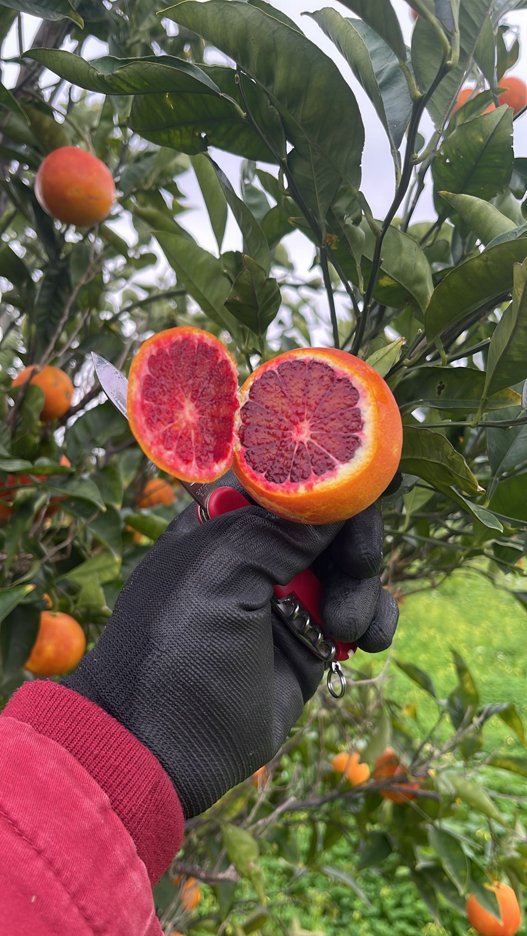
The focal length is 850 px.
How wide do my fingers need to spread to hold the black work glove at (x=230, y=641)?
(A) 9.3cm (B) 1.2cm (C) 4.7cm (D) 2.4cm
(A)
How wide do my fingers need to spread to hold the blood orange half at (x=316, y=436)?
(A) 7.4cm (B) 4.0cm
(A)
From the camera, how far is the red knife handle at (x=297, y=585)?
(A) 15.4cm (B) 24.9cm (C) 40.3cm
(C)
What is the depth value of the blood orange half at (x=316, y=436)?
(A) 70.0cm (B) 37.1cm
(B)
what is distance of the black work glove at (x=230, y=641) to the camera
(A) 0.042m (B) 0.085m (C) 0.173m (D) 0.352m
(D)
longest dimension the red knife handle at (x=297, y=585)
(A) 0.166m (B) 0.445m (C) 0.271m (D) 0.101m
(D)
